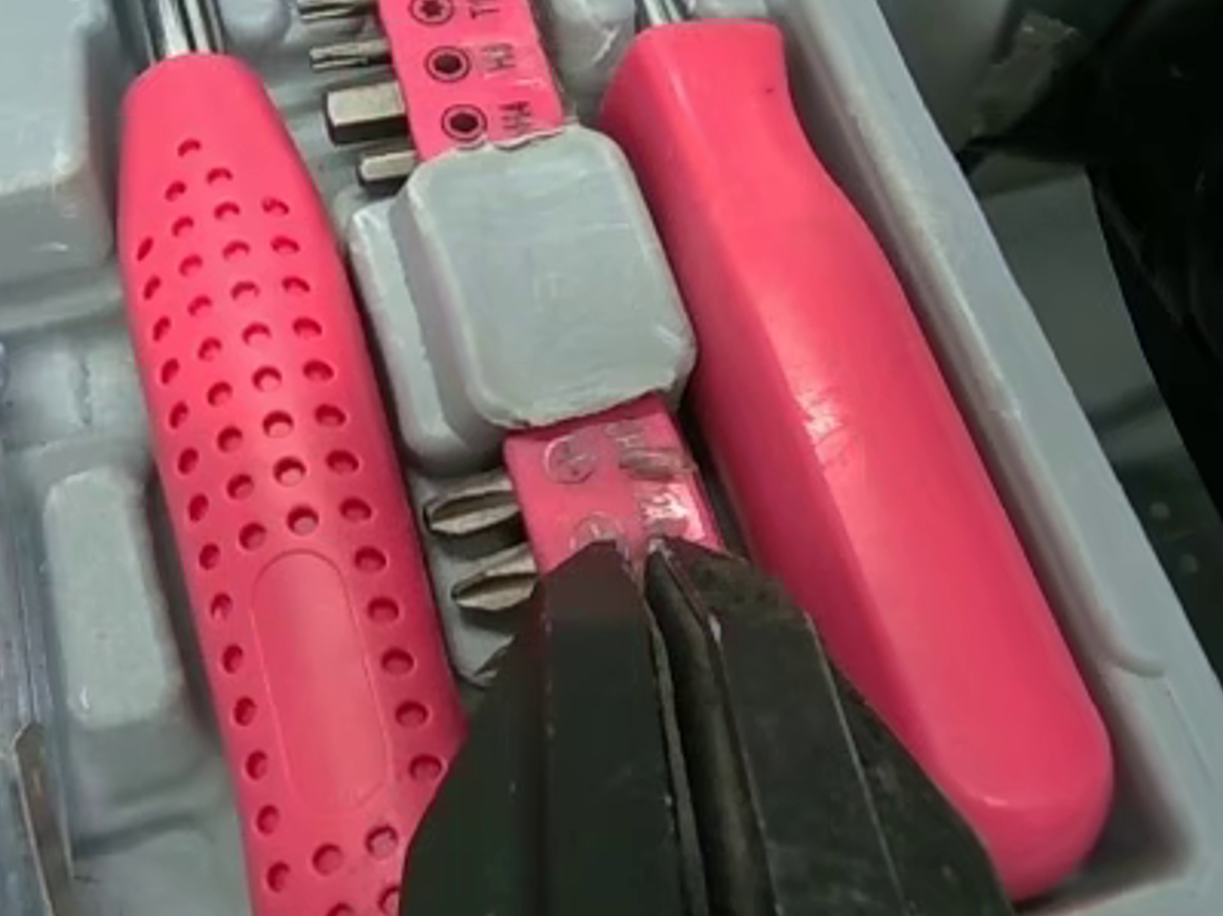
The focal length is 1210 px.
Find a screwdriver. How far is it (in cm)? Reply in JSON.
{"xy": [850, 467], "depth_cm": 10.6}
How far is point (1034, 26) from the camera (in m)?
0.26
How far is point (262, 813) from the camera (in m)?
0.10
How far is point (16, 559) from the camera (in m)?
0.11
